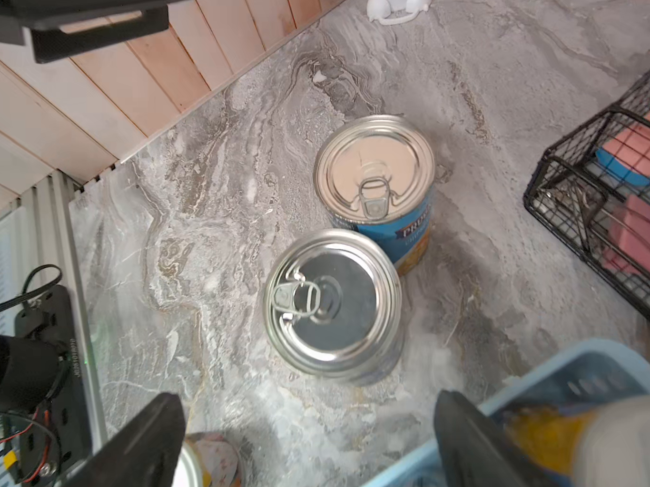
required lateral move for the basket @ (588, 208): right
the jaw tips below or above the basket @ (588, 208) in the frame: below
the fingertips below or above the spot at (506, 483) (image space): above
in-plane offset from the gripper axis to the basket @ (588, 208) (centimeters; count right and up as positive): (23.6, -2.2)
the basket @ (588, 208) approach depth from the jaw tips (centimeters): 19.2
